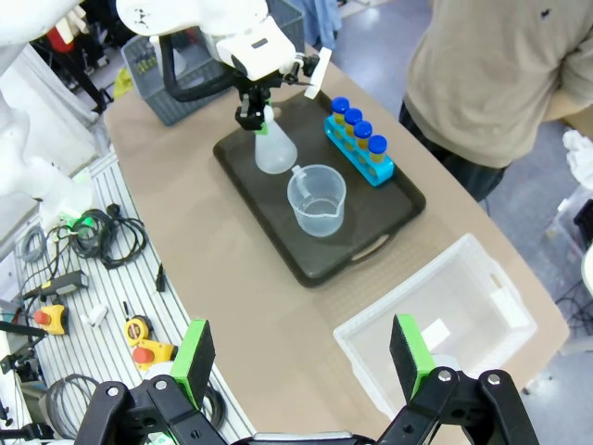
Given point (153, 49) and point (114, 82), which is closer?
point (153, 49)

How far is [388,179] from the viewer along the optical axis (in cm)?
65.7

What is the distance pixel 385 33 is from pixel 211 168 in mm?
2056

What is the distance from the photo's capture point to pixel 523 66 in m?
0.45

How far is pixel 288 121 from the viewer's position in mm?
743

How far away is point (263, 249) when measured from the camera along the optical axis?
0.64m

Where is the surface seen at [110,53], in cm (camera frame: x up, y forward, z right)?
(160.6, 244.8, -170.6)

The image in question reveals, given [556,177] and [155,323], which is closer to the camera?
[155,323]

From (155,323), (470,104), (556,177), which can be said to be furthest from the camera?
(556,177)

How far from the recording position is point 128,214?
0.87m

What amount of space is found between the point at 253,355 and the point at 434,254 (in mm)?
380

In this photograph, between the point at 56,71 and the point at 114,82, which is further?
the point at 56,71

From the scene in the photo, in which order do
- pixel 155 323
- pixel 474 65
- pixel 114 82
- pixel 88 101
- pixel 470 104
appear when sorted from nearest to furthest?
pixel 474 65 < pixel 470 104 < pixel 155 323 < pixel 114 82 < pixel 88 101

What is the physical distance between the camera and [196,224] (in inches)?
26.87

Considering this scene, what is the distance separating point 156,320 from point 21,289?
1.791ft

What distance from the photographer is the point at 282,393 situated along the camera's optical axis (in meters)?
0.54

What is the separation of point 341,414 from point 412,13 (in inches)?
109.05

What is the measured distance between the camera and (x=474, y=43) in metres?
0.49

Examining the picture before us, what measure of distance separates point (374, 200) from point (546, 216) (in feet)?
4.80

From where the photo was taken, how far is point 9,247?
1765 mm

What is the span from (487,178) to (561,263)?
111.1cm

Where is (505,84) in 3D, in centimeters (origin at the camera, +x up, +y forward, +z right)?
(27.1, 50.6, 39.1)

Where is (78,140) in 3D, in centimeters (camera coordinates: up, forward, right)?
(55.7, 175.5, -137.8)
